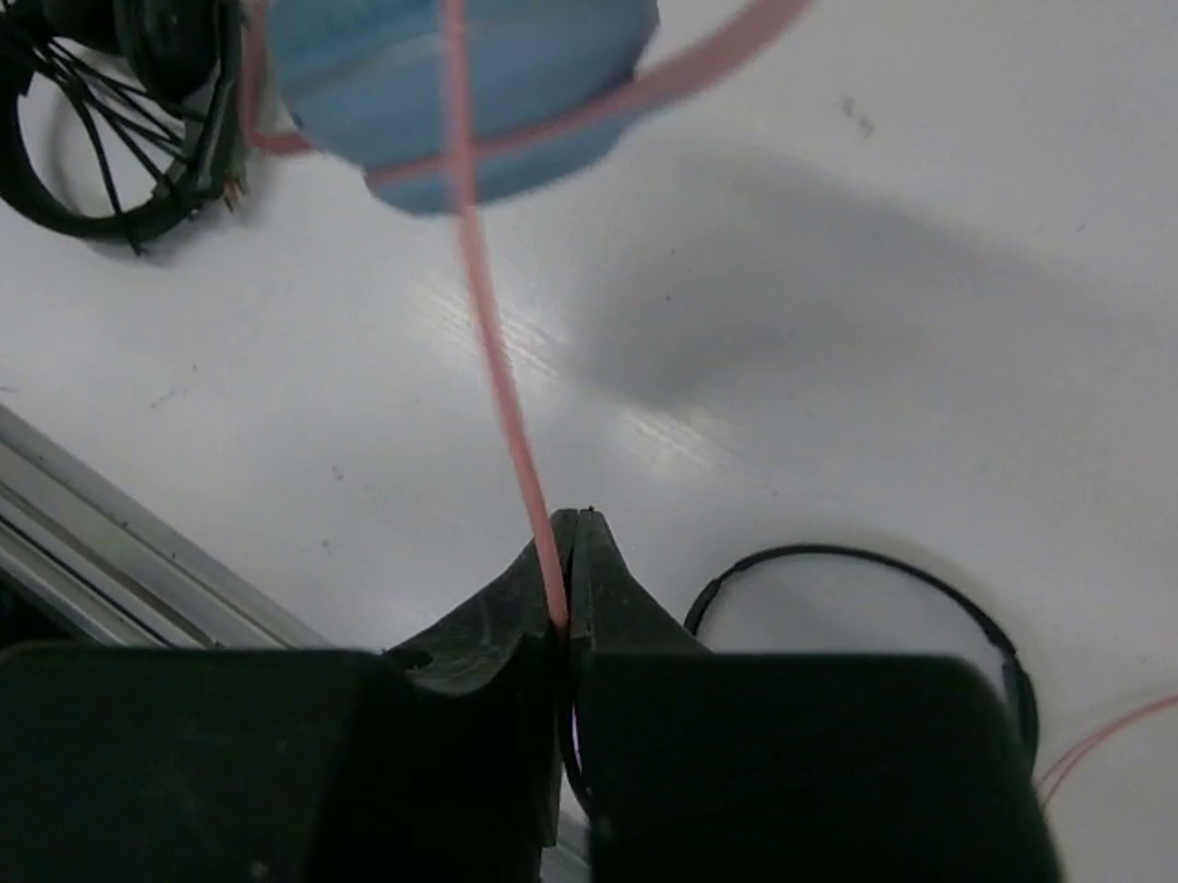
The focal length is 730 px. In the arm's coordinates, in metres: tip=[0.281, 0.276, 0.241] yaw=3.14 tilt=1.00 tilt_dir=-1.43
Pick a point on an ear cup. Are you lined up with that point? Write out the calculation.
Ear cup: pixel (166, 35)
Where the gripper would land if it went straight down: (695, 525)
Offset right in the image ≈ -0.268 m
Offset up in the image ≈ 0.258 m
Image right, in the arm's axes = (cos(yaw), sin(yaw)) = (cos(3.14), sin(3.14)) = (-1.000, 0.002)
Image up, in the arm's axes = (-sin(yaw), cos(yaw)) = (-0.002, -1.000)
Move = offset right × image right + offset up × image up = -0.268 × (-1.000, 0.002) + 0.258 × (-0.002, -1.000) = (0.267, -0.259) m
Target = tip + move = (0.281, 0.276) + (0.267, -0.259) = (0.548, 0.017) m
Length of the move = √(0.267² + (-0.259)²) = 0.372 m
Lined up (within 0.02 m)? 0.372 ≥ 0.02, so no
